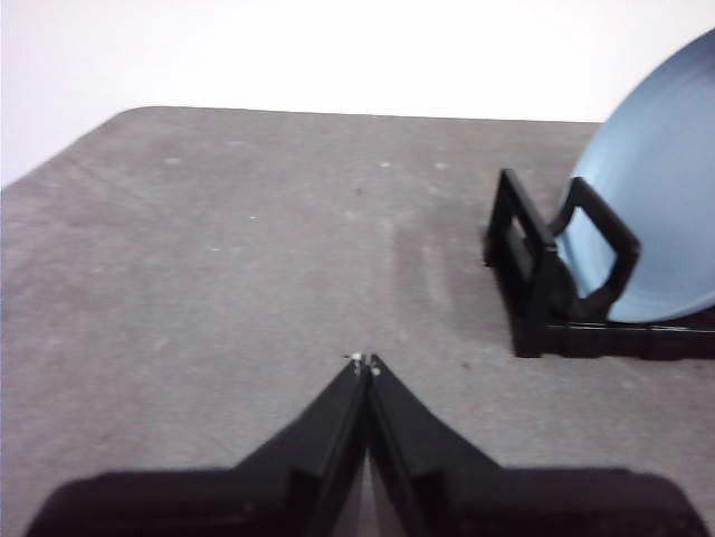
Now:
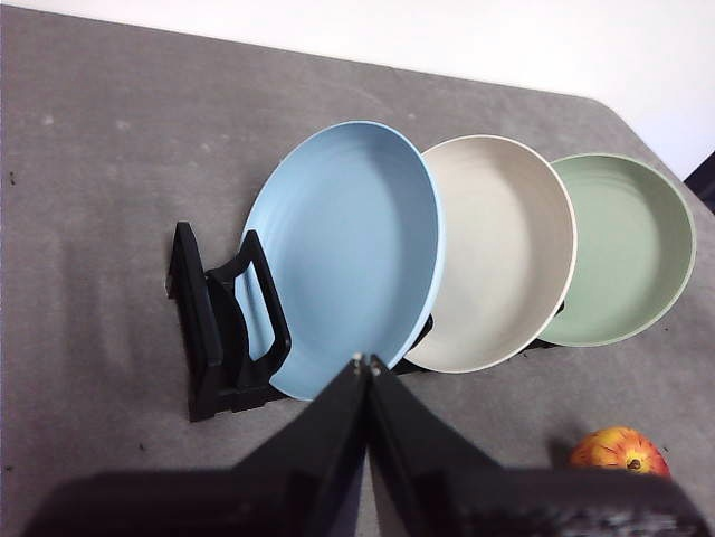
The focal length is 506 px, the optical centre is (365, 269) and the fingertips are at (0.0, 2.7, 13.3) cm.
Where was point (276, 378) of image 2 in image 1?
[617, 312]
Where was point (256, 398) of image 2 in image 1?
[590, 345]
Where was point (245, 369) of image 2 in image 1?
[577, 304]
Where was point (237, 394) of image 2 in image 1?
[569, 330]
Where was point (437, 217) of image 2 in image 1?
out of view
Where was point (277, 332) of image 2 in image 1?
[620, 248]
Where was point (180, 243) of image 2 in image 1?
[507, 184]
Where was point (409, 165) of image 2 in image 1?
out of view
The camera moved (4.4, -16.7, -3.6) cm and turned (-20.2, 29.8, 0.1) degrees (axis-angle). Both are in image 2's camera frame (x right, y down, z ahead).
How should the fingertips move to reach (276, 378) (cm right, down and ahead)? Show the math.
In image 1: (617, 312)
Lens distortion: small
With the camera's turn undone = (617, 312) rotated by (20.2, -29.8, -0.1) degrees = (336, 131)
Parallax in y = 131 - 378 = -247 px
Pixels from centre = 131 - 269 = -138 px
Depth = (focal length × move down - pixels from centre × move ahead) / parallax = (506 × (-16.7) - (-138) × (-3.6)) / (-247) = (-8450.2 - 496.8) / (-247) = -8947 / (-247) = 36.2 cm
Right of the camera = (x - centre x) × depth / focal length = (276 - 365) × 36.2 / 506 = -6.4 cm
Down from the camera = (y - centre y) × depth / focal length = (378 - 269) × 36.2 / 506 = 7.8 cm
From the fingertips = (right, down, depth) - fingertips = (-6.4, 7.8, 36.2) - (0.0, 2.7, 13.3) = (-6.4, 5.1, 22.9) cm
Is that point where the fingertips would close? no
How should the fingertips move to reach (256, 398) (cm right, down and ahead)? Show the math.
In image 1: (590, 345)
Lens distortion: small
With the camera's turn undone = (590, 345) rotated by (20.2, -29.8, -0.1) degrees = (312, 161)
Parallax in y = 161 - 398 = -237 px
Pixels from centre = 161 - 269 = -108 px
Depth = (focal length × move down - pixels from centre × move ahead) / parallax = (506 × (-16.7) - (-108) × (-3.6)) / (-237) = (-8450.2 - 388.8) / (-237) = -8839 / (-237) = 37.3 cm
Right of the camera = (x - centre x) × depth / focal length = (256 - 365) × 37.3 / 506 = -8.0 cm
Down from the camera = (y - centre y) × depth / focal length = (398 - 269) × 37.3 / 506 = 9.5 cm
From the fingertips = (right, down, depth) - fingertips = (-8.0, 9.5, 37.3) - (0.0, 2.7, 13.3) = (-8.0, 6.8, 24.0) cm
Is that point where the fingertips would close? no
